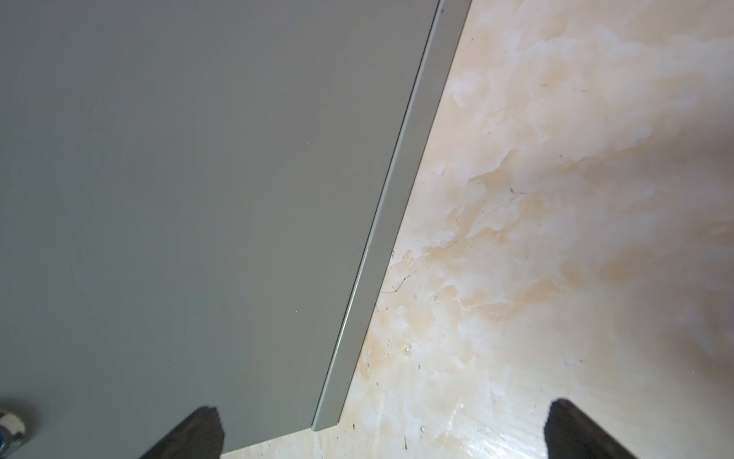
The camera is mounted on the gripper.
- Distance of the surface at (633, 171) from the lens?
- 4.7 in
- In the actual world, the surface at (302, 413) is how far from the surface at (638, 261)?
- 8.0 in
- the camera and the surface at (638, 261) less than 2 in apart? Reply YES or NO.
- NO
- How far off is the surface at (398, 442) from whoever took this picture?
- 7.8 in
- How much more depth does the surface at (277, 403) have than the surface at (517, 376)?
- 2.5 in
- Q: distance between the surface at (398, 442) and the surface at (277, 403)?
- 3.0 in
- Distance from camera: which is greater, the surface at (302, 413) or the surface at (620, 256)?
- the surface at (302, 413)
